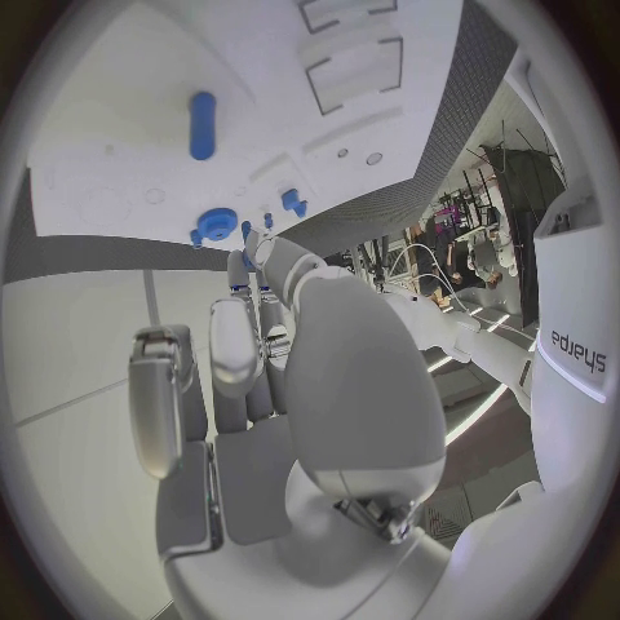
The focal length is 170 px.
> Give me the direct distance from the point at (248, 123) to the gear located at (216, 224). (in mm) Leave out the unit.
134
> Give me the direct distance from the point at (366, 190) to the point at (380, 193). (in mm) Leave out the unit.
50
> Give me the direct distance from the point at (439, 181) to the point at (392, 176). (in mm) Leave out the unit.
156
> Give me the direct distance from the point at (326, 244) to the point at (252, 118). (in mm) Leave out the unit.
453
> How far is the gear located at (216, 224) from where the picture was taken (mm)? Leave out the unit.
215
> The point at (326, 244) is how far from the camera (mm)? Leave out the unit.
541
